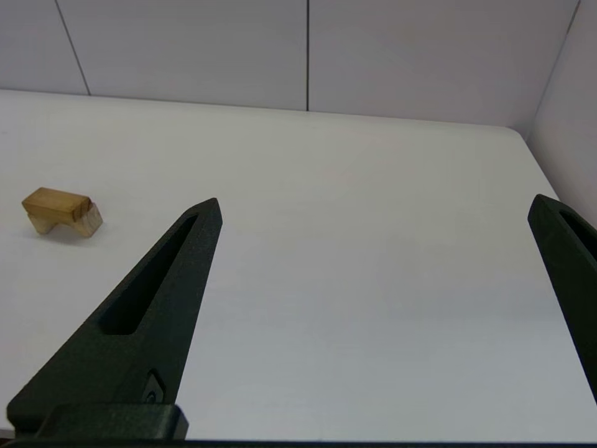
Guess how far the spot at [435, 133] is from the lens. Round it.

about 66 centimeters

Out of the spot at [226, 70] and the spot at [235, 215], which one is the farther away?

the spot at [226, 70]

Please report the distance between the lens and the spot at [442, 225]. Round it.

about 47 centimeters

